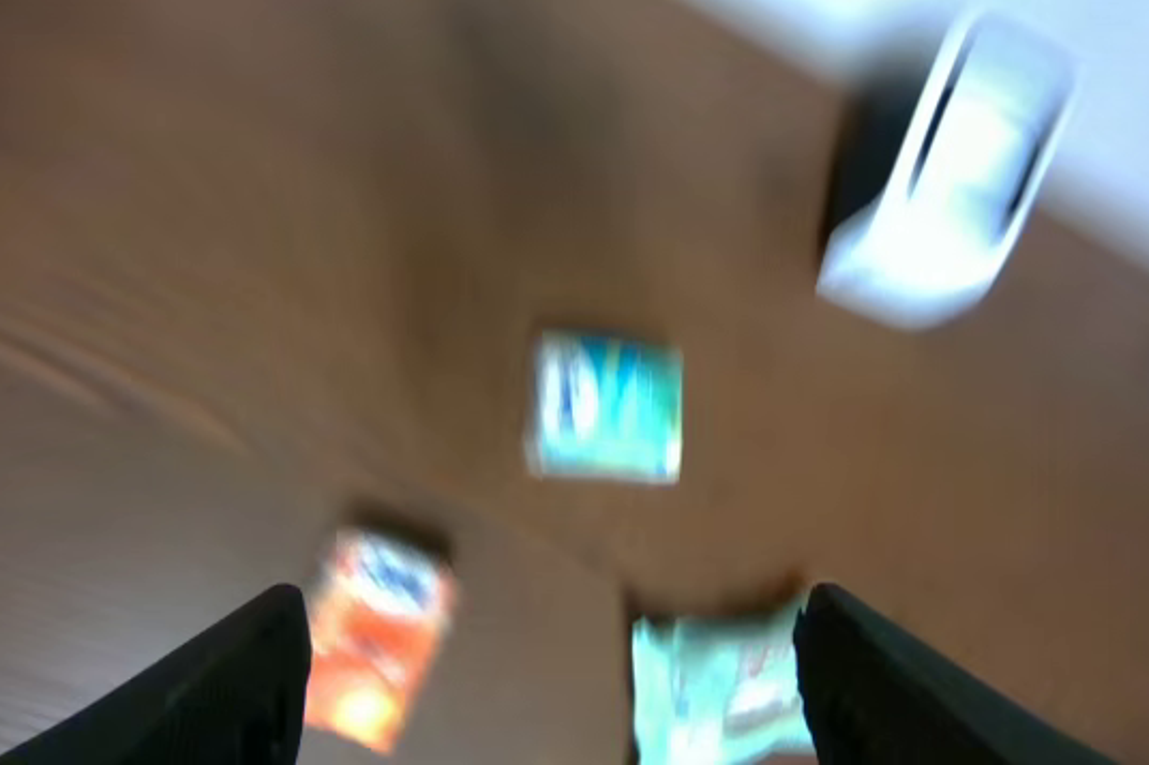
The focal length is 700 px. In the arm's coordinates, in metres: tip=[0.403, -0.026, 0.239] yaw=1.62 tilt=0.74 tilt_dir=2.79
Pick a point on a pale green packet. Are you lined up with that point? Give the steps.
Pale green packet: at (607, 403)
Where the gripper would land, going straight down: (373, 561)
Error right in the picture ≈ 0.103 m
Error up in the picture ≈ 0.072 m
Picture right, in the arm's axes = (cos(yaw), sin(yaw)) = (cos(1.62), sin(1.62)) = (-0.049, 0.999)
Picture up, in the arm's axes = (-sin(yaw), cos(yaw)) = (-0.999, -0.049)
Move = error right × picture right + error up × picture up = 0.103 × (-0.049, 0.999) + 0.072 × (-0.999, -0.049) = (-0.077, 0.099) m
Goal = tip + move = (0.403, -0.026) + (-0.077, 0.099) = (0.326, 0.073) m
Length of the move = √((-0.077)² + 0.099²) = 0.125 m
Lined up (within 0.02 m)? 0.125 ≥ 0.02, so no
